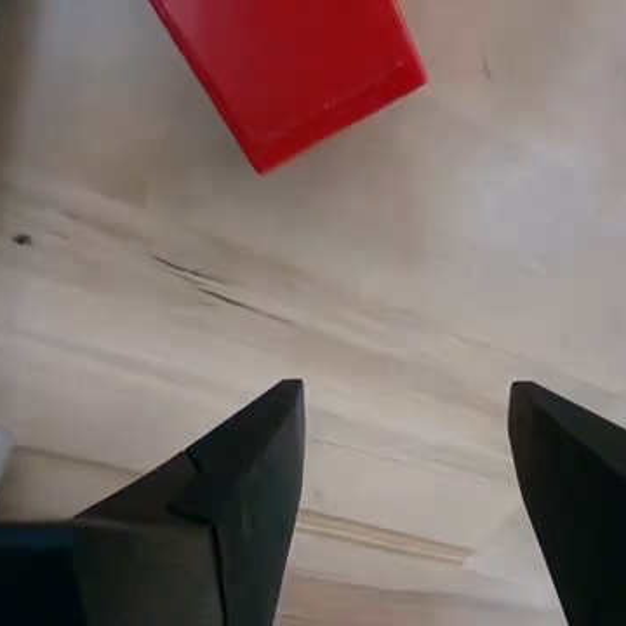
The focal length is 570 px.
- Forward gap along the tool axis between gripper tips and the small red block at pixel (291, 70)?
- 0.3 in in the pointing direction.
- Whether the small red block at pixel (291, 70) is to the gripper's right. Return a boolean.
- False
